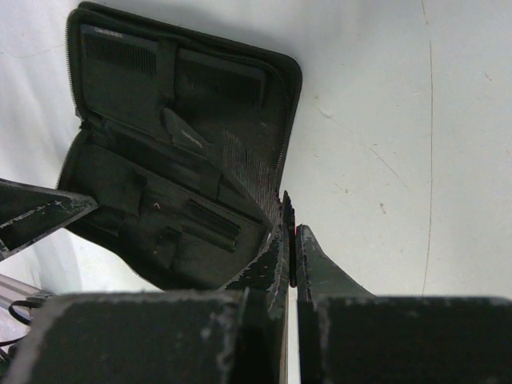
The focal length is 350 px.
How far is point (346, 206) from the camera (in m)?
0.234
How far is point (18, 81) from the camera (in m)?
0.366
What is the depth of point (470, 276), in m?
0.209
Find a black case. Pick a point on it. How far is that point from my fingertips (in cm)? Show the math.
Where the fingertips would meet: pixel (294, 233), depth ≈ 14.9 cm
Black case: pixel (186, 95), depth ≈ 24.9 cm
Ahead = object depth - fingertip depth = 24.9 - 14.9 = 10.0 cm
Right of the fingertips ≈ -7.9 cm
Down from the fingertips ≈ -8.8 cm
Distance = √(ahead² + right² + down²) = √(10.0² + (-7.9)² + (-8.8)²) = 15.5 cm
